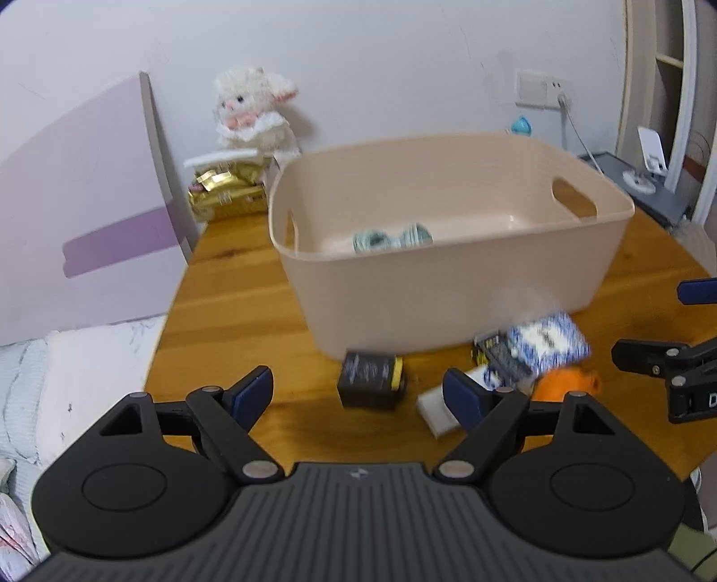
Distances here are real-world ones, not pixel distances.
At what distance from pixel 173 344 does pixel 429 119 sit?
649 mm

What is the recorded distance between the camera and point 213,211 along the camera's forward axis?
0.484 m

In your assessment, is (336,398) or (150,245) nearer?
(336,398)

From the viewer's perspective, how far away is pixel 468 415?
11.6 centimetres

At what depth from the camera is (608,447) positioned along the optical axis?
0.182 feet

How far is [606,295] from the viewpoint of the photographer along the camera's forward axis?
0.961ft

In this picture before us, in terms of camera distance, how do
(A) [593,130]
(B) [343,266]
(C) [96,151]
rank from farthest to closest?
1. (A) [593,130]
2. (C) [96,151]
3. (B) [343,266]

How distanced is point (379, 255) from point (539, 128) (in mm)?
768

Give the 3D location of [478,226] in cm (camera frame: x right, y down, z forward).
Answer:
(14.7, -8.0, 39.3)

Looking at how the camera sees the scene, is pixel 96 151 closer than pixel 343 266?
No

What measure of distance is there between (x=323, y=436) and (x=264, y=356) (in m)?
0.098

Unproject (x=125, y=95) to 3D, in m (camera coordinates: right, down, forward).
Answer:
(-0.468, -0.389, 0.456)

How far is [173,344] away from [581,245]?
38.1cm

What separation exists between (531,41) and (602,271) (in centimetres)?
65.4

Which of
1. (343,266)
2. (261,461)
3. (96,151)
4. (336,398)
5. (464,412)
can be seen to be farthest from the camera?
(96,151)

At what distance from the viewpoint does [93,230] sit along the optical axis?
1.875 ft

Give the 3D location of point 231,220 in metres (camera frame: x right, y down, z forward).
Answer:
(-0.203, -0.113, 0.496)

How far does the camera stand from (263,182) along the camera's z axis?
18.58 inches

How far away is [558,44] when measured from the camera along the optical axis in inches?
20.70

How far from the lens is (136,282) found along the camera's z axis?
25.88 inches

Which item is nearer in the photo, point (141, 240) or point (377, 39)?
point (377, 39)

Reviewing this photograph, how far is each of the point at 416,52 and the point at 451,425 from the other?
0.673 meters

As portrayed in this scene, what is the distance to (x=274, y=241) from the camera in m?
0.198
